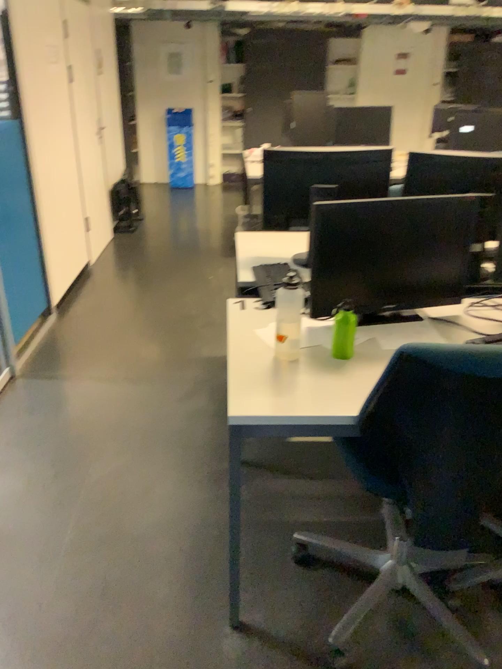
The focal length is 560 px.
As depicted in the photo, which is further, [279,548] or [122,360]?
[122,360]

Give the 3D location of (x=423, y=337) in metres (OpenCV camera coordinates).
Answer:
(0.57, 0.03, 1.84)

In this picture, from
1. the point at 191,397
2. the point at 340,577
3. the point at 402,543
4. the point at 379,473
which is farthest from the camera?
the point at 191,397

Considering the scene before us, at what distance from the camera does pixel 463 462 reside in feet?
3.96

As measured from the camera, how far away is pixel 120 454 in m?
2.38

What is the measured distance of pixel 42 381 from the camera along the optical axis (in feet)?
9.67

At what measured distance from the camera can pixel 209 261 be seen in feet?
16.2

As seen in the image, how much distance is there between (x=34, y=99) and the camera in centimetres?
338

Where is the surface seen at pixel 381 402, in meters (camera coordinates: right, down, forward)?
(0.29, 0.16, 1.21)

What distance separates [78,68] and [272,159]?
2.92 meters

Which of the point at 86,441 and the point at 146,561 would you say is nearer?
the point at 146,561

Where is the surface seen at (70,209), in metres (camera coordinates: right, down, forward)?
(-1.35, -0.89, 4.18)

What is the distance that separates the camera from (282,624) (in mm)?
1629

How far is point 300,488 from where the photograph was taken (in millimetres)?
2180

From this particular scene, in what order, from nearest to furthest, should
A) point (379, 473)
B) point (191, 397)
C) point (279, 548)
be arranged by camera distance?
point (379, 473), point (279, 548), point (191, 397)

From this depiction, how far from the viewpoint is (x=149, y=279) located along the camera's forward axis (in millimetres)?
4473

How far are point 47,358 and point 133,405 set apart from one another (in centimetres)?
76

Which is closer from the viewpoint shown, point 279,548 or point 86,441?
point 279,548

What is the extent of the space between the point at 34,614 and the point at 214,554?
58 centimetres

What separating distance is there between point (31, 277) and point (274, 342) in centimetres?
214

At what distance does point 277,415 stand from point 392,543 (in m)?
0.51

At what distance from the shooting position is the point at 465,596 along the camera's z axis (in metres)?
1.70

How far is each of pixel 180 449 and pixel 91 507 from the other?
468mm
